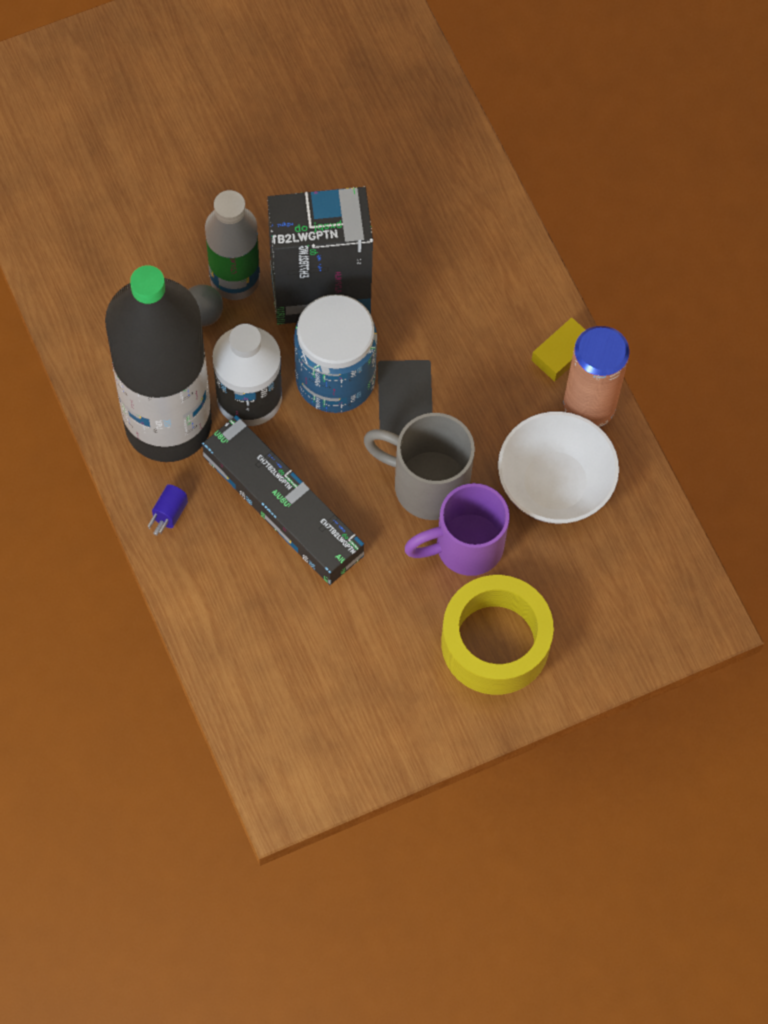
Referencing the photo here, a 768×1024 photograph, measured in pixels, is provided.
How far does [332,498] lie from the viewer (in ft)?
8.304

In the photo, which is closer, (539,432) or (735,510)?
(539,432)

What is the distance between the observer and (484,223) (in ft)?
8.693

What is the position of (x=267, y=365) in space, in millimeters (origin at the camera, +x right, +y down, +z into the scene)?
(-113, -142, 2470)

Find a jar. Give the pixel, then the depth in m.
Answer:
[335,353], 2.461 m

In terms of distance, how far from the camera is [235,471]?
250.0 centimetres

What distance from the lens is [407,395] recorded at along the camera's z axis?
2.574 m

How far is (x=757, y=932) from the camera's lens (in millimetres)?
3065

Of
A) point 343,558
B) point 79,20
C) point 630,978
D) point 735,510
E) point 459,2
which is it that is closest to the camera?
point 343,558

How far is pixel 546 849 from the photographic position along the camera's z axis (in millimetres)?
3098

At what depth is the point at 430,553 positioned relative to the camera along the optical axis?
248.8cm

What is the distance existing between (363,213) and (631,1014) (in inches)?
43.08

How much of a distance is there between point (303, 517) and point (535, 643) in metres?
0.259

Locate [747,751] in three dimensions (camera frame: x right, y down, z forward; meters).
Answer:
(0.449, 0.296, 3.149)

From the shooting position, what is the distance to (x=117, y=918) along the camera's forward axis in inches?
120.34

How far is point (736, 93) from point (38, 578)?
116.7 cm

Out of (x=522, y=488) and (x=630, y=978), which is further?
(x=630, y=978)

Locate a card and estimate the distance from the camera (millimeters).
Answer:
(403,392), 2575 millimeters

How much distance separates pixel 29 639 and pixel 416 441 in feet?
2.810
